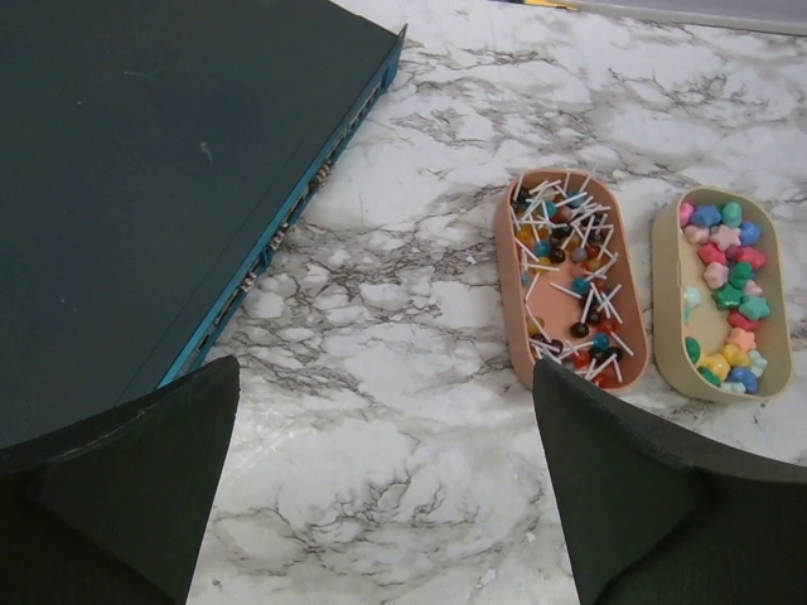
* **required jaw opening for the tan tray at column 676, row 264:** 11.2 cm
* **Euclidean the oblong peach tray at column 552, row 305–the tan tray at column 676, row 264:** 11.0 cm
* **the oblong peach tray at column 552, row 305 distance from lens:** 41.9 cm
